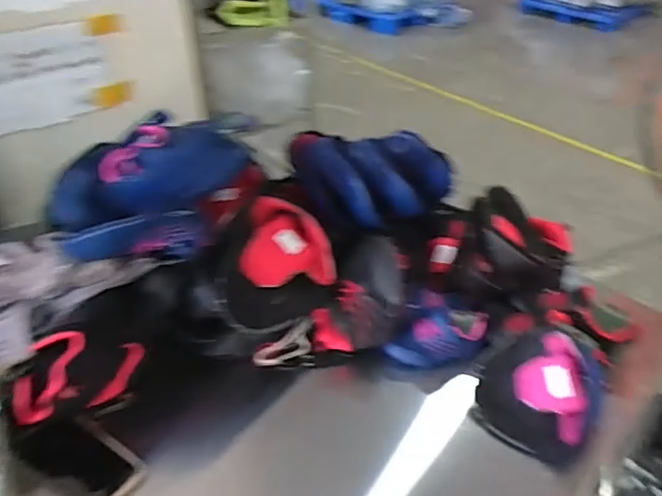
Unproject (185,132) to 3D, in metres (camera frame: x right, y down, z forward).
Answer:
(-0.185, -0.152, 0.742)

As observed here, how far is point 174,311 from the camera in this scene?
86.3 cm

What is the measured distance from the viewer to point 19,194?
83.9 cm

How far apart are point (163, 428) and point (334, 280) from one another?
0.351 metres

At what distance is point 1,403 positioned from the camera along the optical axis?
2.334ft

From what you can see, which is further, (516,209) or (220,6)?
(220,6)

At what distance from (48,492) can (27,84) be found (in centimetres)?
52.8

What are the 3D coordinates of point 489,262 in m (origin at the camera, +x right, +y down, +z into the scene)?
(0.258, 0.022, 0.876)

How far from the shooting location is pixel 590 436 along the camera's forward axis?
2.420 ft

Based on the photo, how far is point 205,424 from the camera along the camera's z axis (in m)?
0.996

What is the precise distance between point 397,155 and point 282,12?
566mm

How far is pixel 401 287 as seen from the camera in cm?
83.2

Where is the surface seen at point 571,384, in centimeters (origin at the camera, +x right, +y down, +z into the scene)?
(32.0, 18.0, 71.8)

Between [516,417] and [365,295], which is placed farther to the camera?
[365,295]

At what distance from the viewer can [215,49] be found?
49.46 inches

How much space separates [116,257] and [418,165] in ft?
1.550

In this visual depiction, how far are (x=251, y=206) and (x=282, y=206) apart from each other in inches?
2.12

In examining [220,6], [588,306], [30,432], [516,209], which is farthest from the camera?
[220,6]

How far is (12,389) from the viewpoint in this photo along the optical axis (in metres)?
0.721

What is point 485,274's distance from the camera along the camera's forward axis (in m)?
0.876

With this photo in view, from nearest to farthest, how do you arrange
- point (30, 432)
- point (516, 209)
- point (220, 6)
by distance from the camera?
point (30, 432), point (516, 209), point (220, 6)

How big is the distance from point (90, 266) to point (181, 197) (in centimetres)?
14.4

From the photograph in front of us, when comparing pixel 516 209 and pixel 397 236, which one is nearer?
pixel 397 236
